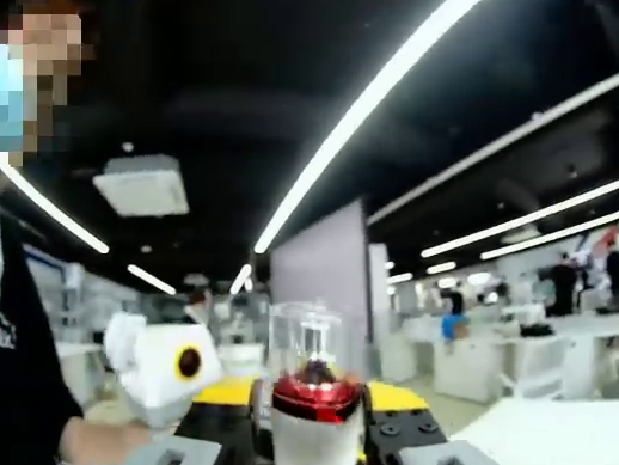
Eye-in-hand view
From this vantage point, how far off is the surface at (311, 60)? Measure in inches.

around 64.7 in

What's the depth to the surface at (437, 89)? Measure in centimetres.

around 185.6 cm

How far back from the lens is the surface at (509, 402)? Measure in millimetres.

around 641 mm

